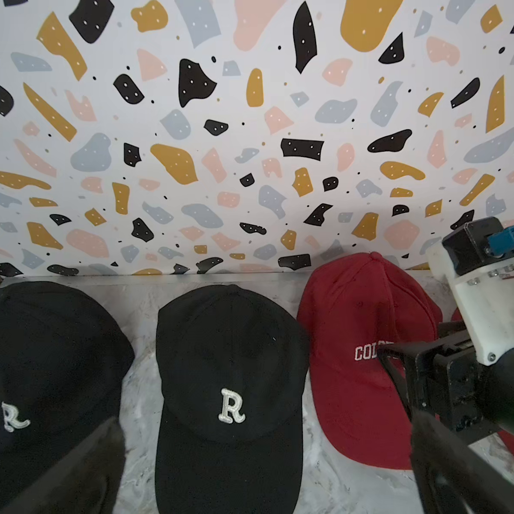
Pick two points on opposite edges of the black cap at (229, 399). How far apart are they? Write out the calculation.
Real size ≈ 16.0 cm
Endpoints: (164, 399), (301, 400)
Size in pixels = √((301 − 164)² + (400 − 399)²) = 137 px
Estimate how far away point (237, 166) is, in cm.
36.4
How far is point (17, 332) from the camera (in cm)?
29.9
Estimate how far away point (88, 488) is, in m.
0.074
